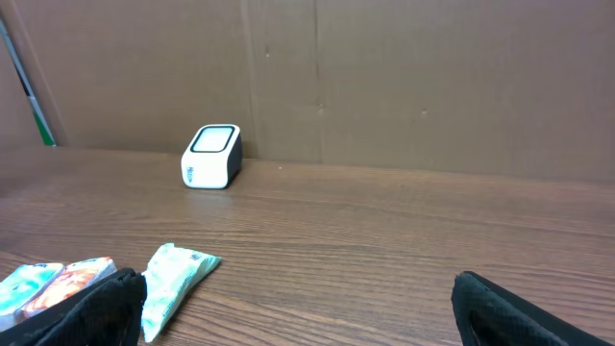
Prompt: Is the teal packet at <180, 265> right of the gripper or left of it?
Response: Looks like left.

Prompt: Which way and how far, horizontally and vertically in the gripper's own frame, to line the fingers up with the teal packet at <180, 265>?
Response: Move the gripper 140 mm to the left and 169 mm down.

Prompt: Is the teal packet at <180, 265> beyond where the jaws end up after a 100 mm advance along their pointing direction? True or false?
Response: true

